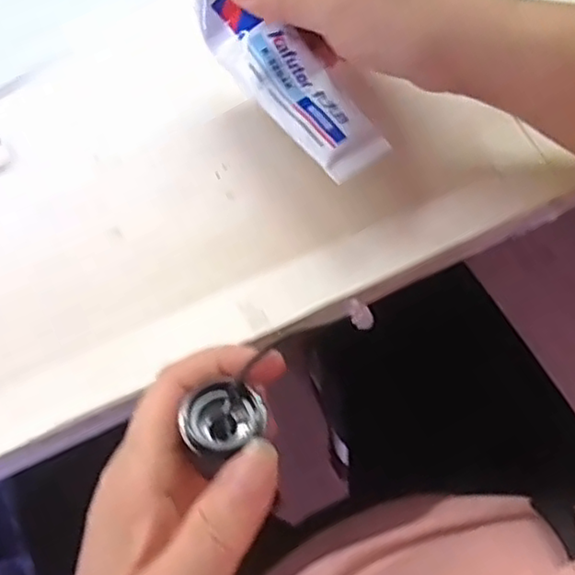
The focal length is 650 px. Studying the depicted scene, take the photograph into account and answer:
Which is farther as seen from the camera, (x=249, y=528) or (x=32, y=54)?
(x=32, y=54)

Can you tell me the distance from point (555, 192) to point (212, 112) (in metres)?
0.173

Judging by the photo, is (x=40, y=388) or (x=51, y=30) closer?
(x=40, y=388)

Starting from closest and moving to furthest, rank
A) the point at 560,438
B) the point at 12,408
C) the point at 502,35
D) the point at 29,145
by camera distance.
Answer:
the point at 502,35 → the point at 12,408 → the point at 29,145 → the point at 560,438

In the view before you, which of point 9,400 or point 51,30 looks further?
point 51,30

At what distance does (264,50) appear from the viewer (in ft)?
0.943

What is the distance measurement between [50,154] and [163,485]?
18.2cm

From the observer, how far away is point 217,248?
305 mm

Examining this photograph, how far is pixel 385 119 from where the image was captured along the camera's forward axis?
1.026 feet

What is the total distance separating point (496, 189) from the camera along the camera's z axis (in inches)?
12.58

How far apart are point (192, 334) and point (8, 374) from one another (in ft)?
0.269

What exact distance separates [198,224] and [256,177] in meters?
0.037

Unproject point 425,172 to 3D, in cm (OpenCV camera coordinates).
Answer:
(6.7, -5.6, 31.5)

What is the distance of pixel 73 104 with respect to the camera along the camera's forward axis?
1.054ft

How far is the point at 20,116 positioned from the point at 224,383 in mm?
190

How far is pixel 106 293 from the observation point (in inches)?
11.63

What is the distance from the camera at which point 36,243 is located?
0.301 meters

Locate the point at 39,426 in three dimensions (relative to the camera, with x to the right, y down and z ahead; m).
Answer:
(-0.105, 0.058, 0.273)

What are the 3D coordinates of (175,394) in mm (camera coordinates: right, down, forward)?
(-39, 36, 224)

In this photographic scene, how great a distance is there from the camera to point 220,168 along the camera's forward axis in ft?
1.034

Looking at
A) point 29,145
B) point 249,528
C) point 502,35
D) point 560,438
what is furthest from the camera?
point 560,438

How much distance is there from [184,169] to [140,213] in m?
0.031

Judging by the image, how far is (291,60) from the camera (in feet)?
0.950
